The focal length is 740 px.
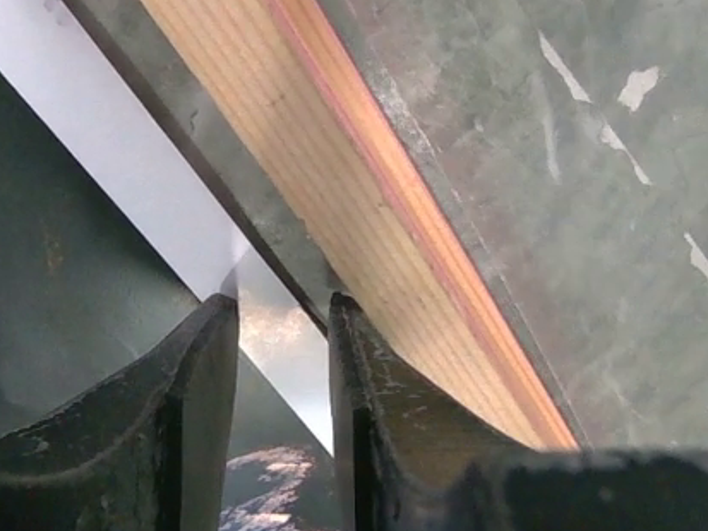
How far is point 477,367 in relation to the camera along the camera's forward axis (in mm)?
160

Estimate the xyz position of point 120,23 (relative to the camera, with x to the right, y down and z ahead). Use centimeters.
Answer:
(-3.8, -4.0, 11.7)

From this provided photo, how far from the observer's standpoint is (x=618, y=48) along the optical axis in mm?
134

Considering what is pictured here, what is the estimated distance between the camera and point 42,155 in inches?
4.98

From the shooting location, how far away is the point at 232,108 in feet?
0.400

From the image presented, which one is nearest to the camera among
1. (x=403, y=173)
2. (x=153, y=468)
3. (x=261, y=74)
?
(x=153, y=468)

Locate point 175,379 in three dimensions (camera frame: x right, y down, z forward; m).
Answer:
(-0.023, 0.015, 0.096)

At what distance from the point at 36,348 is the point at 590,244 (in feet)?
0.384

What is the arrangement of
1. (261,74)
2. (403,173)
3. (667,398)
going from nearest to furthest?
1. (261,74)
2. (403,173)
3. (667,398)

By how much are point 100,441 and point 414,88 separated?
3.31 inches

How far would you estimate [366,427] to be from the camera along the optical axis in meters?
0.084

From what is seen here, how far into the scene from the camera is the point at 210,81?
4.68 inches

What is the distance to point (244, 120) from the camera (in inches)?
4.85

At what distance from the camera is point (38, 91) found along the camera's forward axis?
0.120 meters

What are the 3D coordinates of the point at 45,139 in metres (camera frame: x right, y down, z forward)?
(-0.054, -0.022, 0.125)

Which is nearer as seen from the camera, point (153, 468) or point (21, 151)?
point (153, 468)

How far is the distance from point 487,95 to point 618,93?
0.083 feet

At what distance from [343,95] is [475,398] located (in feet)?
0.249

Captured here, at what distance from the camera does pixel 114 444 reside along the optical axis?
0.073 meters

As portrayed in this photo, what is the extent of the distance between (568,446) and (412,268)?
0.076 metres

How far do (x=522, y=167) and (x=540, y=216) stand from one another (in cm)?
1.3

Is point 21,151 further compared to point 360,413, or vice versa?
point 21,151

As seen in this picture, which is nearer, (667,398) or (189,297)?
(189,297)
